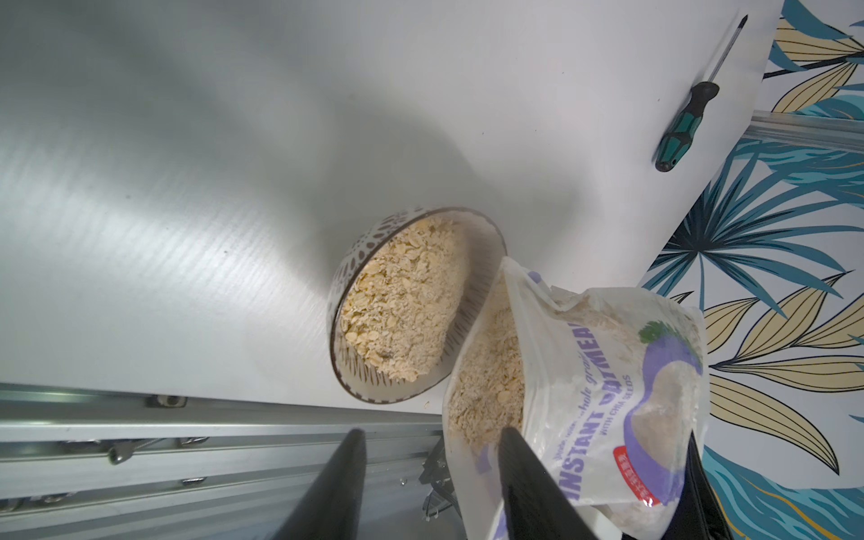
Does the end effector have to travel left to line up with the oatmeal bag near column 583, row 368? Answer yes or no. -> No.
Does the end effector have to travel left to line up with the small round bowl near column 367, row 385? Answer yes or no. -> Yes.
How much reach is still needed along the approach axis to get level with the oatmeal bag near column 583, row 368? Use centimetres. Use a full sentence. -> The gripper's remaining advance to be level with the oatmeal bag near column 583, row 368 is 4 centimetres.
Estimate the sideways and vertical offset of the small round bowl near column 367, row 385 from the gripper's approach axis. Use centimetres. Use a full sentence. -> The alignment correction needed for the small round bowl near column 367, row 385 in the gripper's frame is 3 centimetres left and 4 centimetres down.
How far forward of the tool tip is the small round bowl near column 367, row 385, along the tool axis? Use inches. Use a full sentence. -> The approach depth from the fingertips to the small round bowl near column 367, row 385 is about 2 inches.
